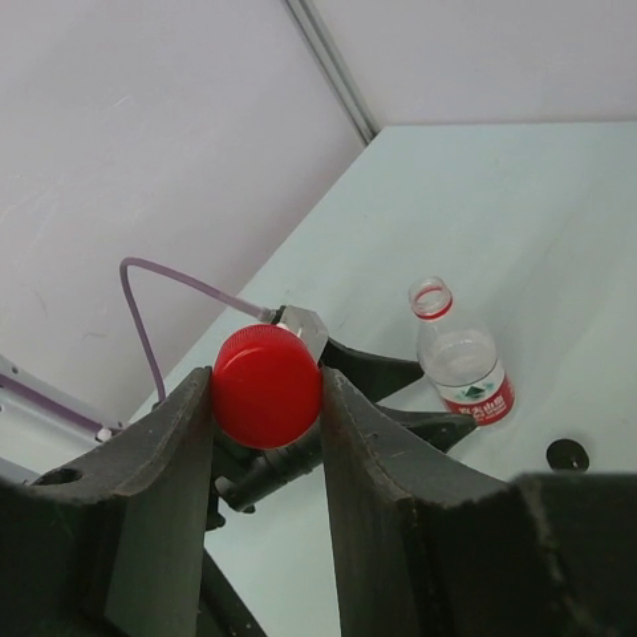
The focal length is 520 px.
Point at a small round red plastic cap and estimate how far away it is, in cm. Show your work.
Pixel: (267, 377)
Endpoints: (266, 325), (266, 447)
Size in pixels = 447 - 325 = 122 px
Real size: about 3.2 cm
Depth = focal length * real size / size in pixels = 520 * 3.2 / 122 = 13.6 cm
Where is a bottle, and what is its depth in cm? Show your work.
Pixel: (458, 357)
Endpoints: (424, 372), (487, 332)
Size in pixels = sqrt((487 - 424)^2 + (372 - 332)^2) = 75 px
Real size: about 6.0 cm
Depth = focal length * real size / size in pixels = 520 * 6.0 / 75 = 41.6 cm
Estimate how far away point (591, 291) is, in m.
0.51
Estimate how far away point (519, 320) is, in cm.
53.1
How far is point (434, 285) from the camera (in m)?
0.39
